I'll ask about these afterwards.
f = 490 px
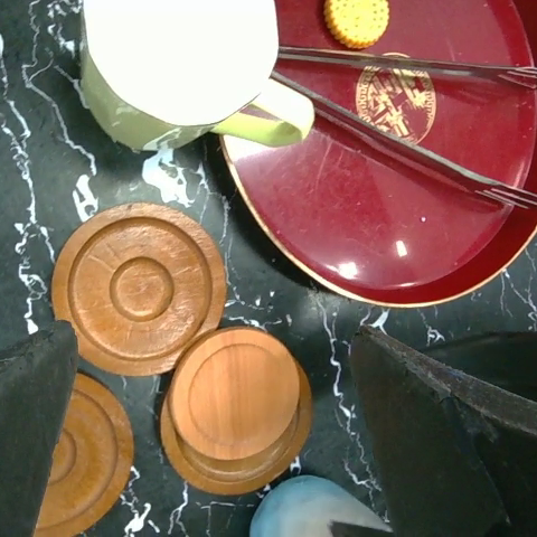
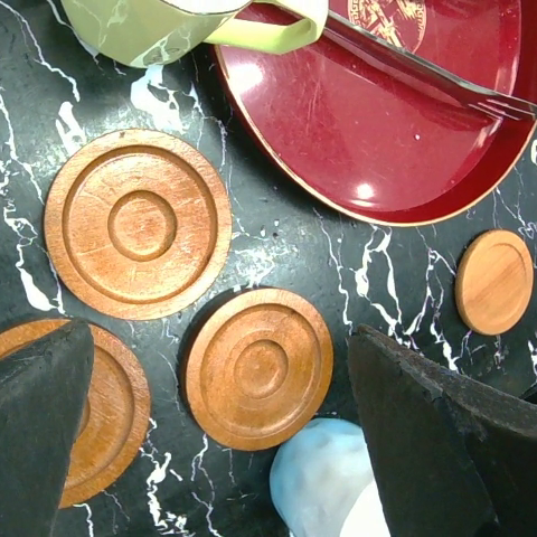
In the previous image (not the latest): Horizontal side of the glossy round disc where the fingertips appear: right
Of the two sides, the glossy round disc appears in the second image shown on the left.
